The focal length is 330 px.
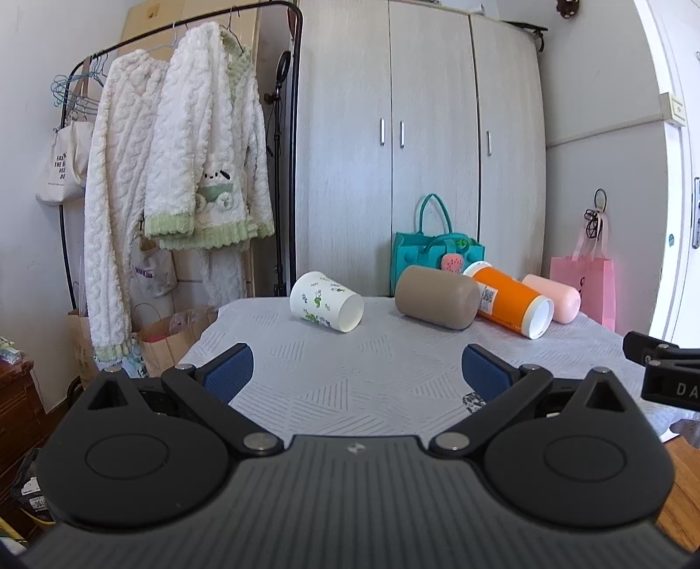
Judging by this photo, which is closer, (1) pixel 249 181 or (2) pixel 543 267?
(1) pixel 249 181

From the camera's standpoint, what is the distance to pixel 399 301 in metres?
0.456

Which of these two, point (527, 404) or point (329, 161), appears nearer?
point (527, 404)

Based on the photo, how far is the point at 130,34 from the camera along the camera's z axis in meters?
0.990

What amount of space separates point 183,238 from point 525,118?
1.316 meters

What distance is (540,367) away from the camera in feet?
0.295

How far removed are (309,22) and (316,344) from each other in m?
1.149

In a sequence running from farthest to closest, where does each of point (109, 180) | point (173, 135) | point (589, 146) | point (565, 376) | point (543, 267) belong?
1. point (543, 267)
2. point (589, 146)
3. point (109, 180)
4. point (173, 135)
5. point (565, 376)

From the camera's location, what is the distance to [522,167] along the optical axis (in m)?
1.157

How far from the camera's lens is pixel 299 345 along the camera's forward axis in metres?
0.372

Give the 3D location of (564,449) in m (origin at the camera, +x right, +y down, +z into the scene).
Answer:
(0.043, 0.036, 0.049)

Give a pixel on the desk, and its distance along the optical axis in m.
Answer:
(371,373), 0.313 m

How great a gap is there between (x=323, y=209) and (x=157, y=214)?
590mm

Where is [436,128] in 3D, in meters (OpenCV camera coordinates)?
(0.301, -0.518, 1.086)

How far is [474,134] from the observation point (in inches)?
43.57

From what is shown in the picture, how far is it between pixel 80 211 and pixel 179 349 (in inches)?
29.84

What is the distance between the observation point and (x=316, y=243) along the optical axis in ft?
3.664

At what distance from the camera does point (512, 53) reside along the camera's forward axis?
1.048 meters
